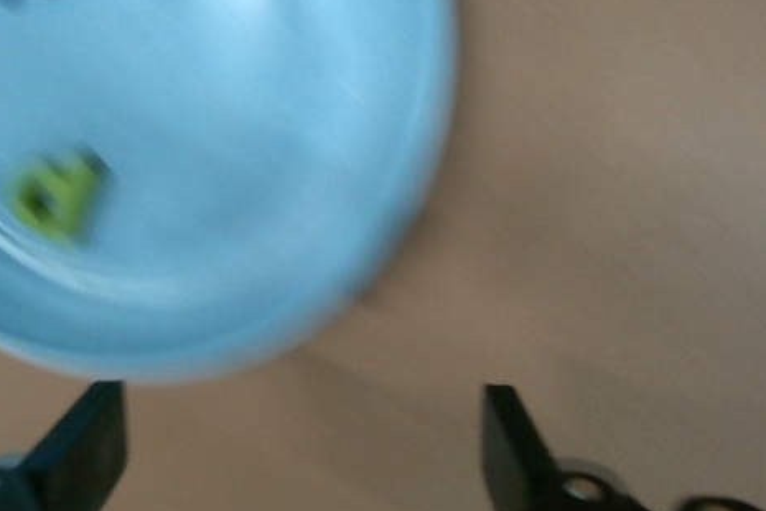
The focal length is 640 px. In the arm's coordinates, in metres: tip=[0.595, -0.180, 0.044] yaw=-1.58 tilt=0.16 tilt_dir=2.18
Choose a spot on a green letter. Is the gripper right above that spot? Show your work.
Green letter: at (60, 193)
Where the gripper would land: (328, 347)
Offset right in the image: about -0.081 m
Offset up in the image: about 0.053 m
Image right, in the arm's axes = (cos(yaw), sin(yaw)) = (cos(-1.58), sin(-1.58)) = (-0.009, -1.000)
Image up, in the arm's axes = (-sin(yaw), cos(yaw)) = (1.000, -0.009)
Move = offset right * image right + offset up * image up = -0.081 * (-0.009, -1.000) + 0.053 * (1.000, -0.009) = (0.054, 0.081) m
Goal = tip + move = (0.595, -0.180) + (0.054, 0.081) = (0.649, -0.099) m
Distance to move = sqrt(0.054^2 + 0.081^2) = 0.097 m
Lined up (within 0.02 m)? 0.097 >= 0.02, so no
